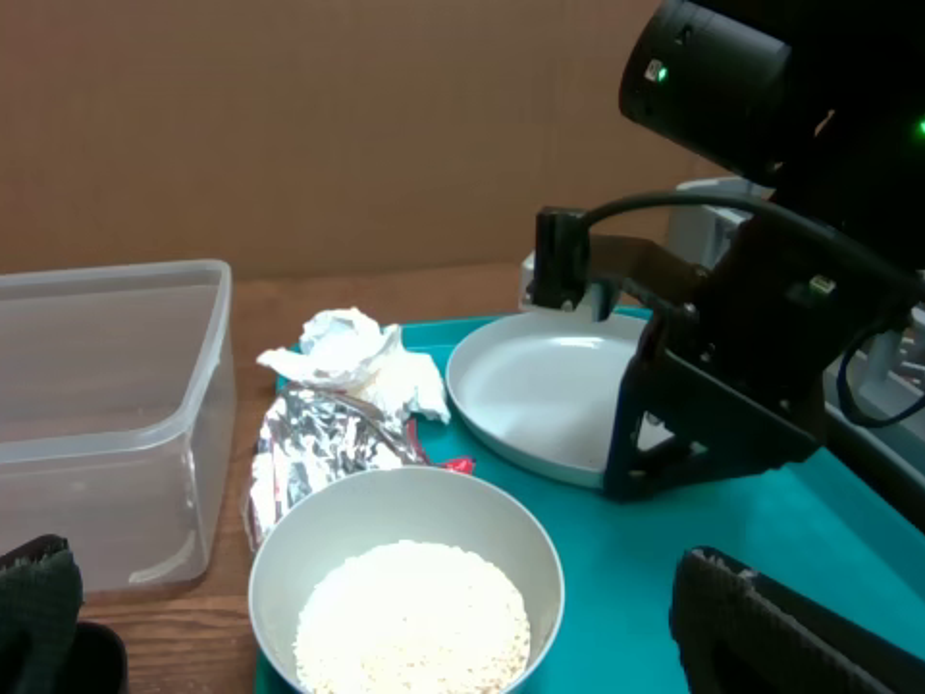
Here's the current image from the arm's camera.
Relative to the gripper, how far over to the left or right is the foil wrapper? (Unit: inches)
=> 1.0 left
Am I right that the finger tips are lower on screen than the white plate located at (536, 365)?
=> yes
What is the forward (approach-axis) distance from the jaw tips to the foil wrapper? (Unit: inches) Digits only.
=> 7.9
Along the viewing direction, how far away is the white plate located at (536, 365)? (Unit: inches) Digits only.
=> 17.6
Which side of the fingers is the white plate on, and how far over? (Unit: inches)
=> 4.4 right
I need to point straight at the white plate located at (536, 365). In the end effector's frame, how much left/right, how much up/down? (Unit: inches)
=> 4.4 right, then 5.3 down
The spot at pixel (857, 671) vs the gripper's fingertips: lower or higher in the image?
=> lower
